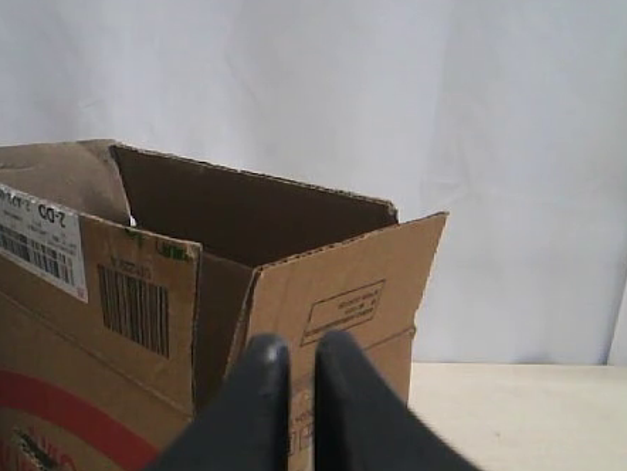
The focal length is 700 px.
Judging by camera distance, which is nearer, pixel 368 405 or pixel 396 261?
pixel 368 405

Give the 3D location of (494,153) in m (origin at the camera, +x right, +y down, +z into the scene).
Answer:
(0.166, -0.075, 0.654)

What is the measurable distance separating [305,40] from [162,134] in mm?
152

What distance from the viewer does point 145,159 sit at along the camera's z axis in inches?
16.60

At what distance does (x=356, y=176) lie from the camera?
64.8cm

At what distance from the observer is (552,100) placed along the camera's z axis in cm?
64.5

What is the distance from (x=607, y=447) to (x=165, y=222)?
1.326 ft

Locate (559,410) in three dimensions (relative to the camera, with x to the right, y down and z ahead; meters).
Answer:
(0.216, 0.154, 0.634)

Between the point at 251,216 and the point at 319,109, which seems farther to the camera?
the point at 319,109

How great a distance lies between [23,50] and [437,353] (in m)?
0.480

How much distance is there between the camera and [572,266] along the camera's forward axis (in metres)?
0.697

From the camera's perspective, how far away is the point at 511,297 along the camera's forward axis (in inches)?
27.55

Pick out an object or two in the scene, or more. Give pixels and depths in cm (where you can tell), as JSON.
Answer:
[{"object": "cardboard box", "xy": [112, 324]}, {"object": "red band", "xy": [70, 414]}, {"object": "white barcode label", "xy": [33, 236], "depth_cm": 29.4}]

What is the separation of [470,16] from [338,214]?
35.6 centimetres

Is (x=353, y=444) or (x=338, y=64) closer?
(x=353, y=444)

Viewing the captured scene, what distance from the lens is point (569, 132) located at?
65.6cm

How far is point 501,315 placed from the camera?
2.312 ft

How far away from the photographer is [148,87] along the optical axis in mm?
607
